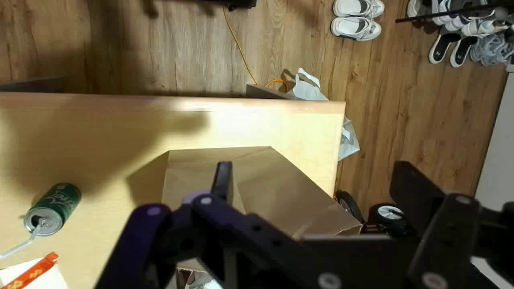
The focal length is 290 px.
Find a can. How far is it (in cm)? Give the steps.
Pixel: (54, 207)
Edges: (41, 197), (65, 221)
Apparent size = sqrt((65 - 41)^2 + (221 - 197)^2) = 34 px
True size: about 6.0 cm
Depth = focal length * true size / apparent size = 290 * 6.0 / 34 = 51.2 cm
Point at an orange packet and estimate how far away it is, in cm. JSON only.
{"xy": [45, 264], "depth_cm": 59.7}
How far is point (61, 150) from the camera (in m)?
0.557
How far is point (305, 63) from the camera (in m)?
1.432
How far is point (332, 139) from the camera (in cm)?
69.7
